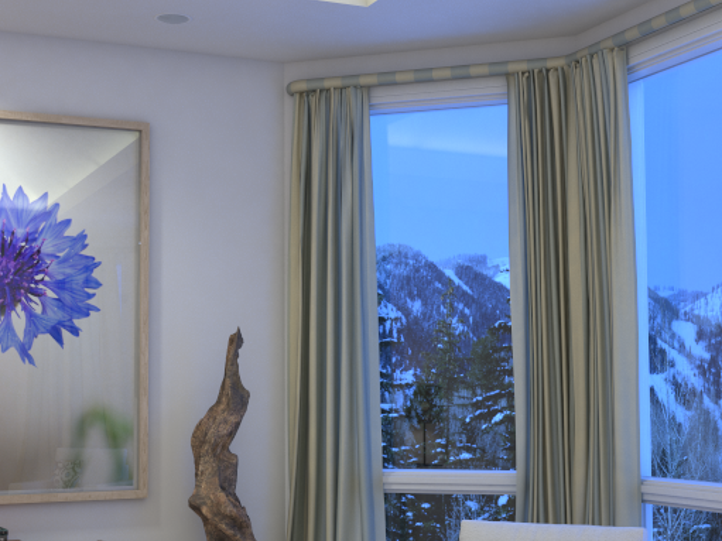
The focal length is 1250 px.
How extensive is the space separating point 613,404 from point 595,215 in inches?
27.7

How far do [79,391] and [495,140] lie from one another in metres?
1.89

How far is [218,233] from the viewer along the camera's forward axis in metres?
5.05

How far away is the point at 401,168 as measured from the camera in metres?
5.11

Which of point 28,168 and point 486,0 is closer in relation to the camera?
point 486,0

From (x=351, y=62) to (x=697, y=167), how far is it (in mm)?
1557

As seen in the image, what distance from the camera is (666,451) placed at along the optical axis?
14.3 feet

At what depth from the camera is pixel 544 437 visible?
4.72 meters

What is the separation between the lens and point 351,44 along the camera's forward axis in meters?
4.96

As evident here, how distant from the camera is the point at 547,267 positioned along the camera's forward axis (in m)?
4.77

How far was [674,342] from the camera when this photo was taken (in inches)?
171

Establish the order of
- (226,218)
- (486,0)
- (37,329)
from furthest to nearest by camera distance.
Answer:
(226,218), (37,329), (486,0)

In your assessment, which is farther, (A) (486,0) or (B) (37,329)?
(B) (37,329)

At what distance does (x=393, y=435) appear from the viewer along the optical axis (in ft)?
16.5

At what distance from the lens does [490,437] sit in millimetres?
4883

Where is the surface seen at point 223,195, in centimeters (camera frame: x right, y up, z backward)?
(-55, 30, -508)

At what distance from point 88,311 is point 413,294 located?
128 centimetres

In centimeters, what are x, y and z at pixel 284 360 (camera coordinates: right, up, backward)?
(-31, -37, -512)

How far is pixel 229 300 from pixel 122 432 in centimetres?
68

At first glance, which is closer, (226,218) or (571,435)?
(571,435)

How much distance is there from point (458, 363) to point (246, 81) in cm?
144

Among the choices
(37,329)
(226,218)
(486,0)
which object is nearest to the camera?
(486,0)

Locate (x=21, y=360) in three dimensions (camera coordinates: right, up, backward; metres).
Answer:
(-1.26, -0.34, -4.68)
